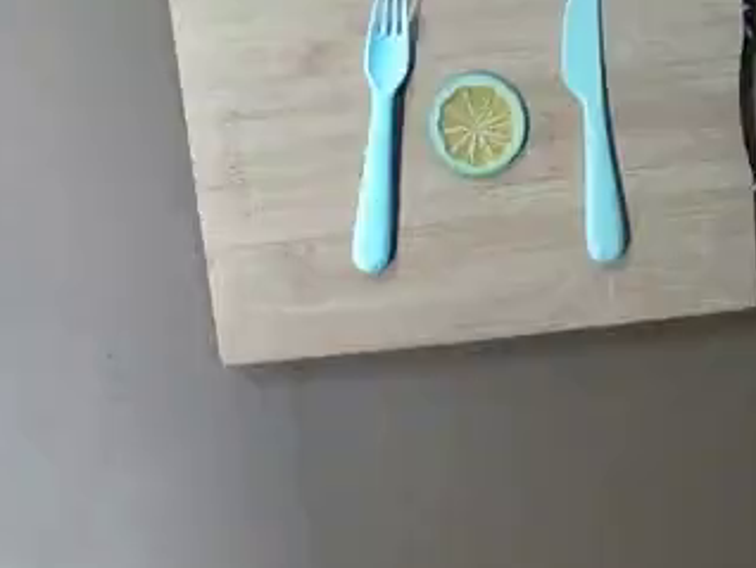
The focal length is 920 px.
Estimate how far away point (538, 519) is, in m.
0.599
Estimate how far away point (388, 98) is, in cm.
54.8
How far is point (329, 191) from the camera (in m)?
0.559
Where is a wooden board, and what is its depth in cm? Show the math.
Position in the image: (495, 264)
Endpoints: (194, 164), (737, 100)
Apparent size = sqrt((737 - 194)^2 + (164 - 100)^2) = 547 px
True size: about 32.8 cm
Distance from the camera = focal length * true size / apparent size = 920 * 32.8 / 547 = 55.2 cm
